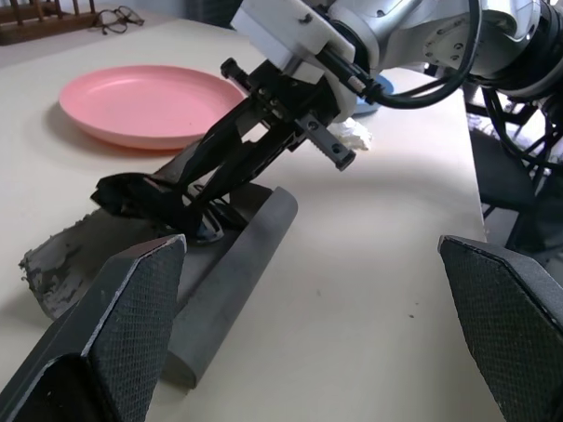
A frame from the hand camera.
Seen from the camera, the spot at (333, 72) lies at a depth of 185 millimetres.
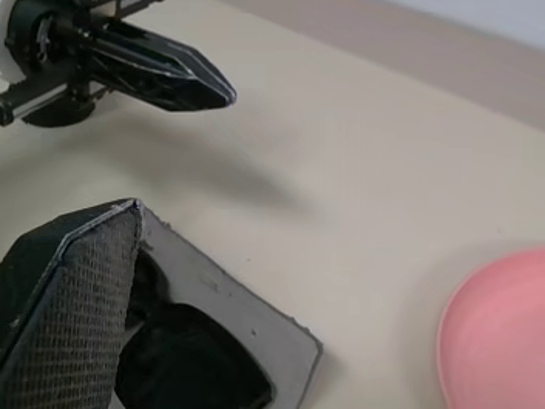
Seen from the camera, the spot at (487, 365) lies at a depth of 300 millimetres.
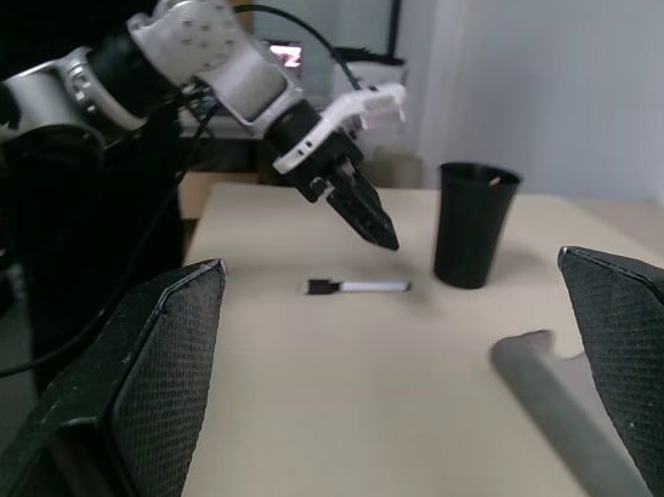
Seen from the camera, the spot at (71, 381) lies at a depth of 61 millimetres.
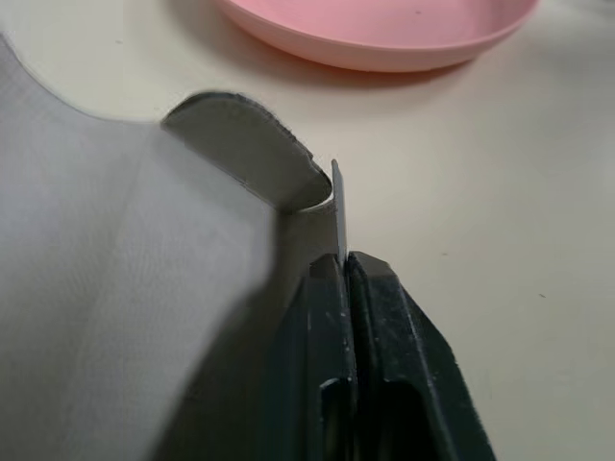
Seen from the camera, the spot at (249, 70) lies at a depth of 173 millimetres.
